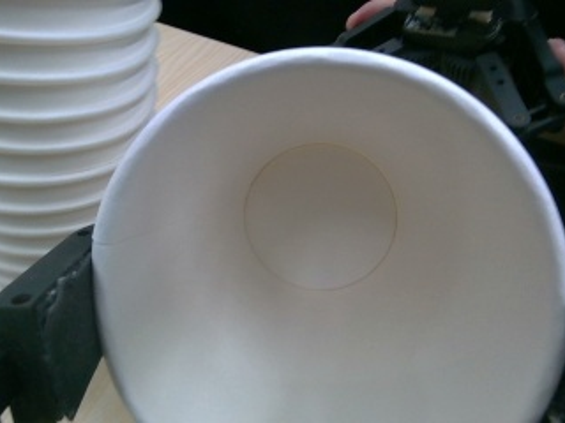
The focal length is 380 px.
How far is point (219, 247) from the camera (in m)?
0.11
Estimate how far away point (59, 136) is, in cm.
12.5
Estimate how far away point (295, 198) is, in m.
0.12
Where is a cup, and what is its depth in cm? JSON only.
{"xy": [323, 219], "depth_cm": 12.3}
